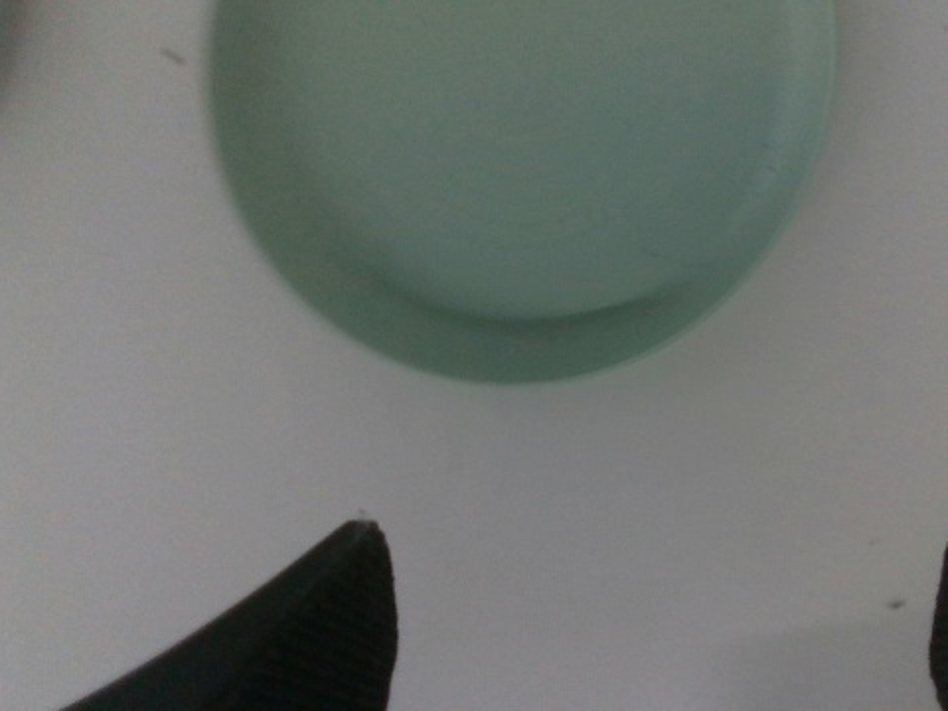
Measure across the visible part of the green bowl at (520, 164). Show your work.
Physical size ≈ 17.3 cm
Edges: (234, 191), (798, 191)
Size in the image = 798 − 234 = 564 px
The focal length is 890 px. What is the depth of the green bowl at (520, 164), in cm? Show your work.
Distance from the camera = focal length × physical size ÷ size in the image = 890 × 17.3 ÷ 564 = 27.3 cm
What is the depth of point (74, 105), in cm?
29.3
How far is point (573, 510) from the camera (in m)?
0.279
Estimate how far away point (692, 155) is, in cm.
27.0
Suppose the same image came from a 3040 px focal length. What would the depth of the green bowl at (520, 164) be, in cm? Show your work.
Distance from the camera = focal length × physical size ÷ size in the image = 3040 × 17.3 ÷ 564 = 93.2 cm
